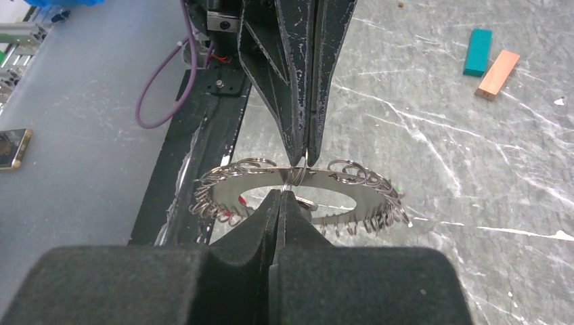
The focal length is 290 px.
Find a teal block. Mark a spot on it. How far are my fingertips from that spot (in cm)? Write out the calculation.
Where the fingertips would meet: pixel (280, 198), depth ~ 14.9 cm
Teal block: pixel (481, 36), depth ~ 42.7 cm
Forward = object depth - fingertip depth = 42.7 - 14.9 = 27.8 cm
Right of the fingertips ~ 28.4 cm
Down from the fingertips ~ -20.1 cm
Straight-line distance = sqrt(forward**2 + right**2 + down**2) = sqrt(27.8**2 + 28.4**2 + (-20.1)**2) = 44.5 cm
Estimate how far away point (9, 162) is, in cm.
50.0
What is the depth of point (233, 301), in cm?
4.9
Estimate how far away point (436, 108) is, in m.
0.411
